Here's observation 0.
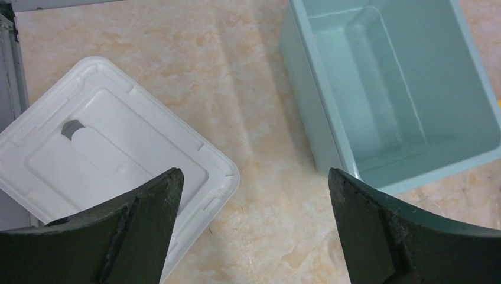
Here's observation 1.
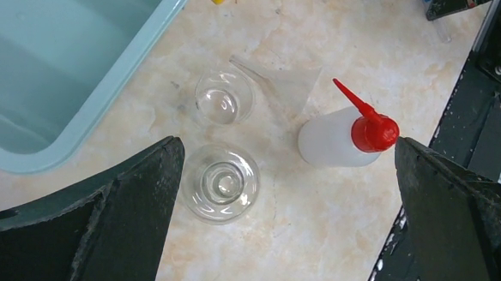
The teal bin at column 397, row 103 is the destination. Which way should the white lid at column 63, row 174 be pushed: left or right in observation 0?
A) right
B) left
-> A
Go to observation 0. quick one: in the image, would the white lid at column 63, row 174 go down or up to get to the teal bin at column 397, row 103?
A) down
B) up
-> B
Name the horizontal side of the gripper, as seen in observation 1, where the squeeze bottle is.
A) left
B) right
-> B
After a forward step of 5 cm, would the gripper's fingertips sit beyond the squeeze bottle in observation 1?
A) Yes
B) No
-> B
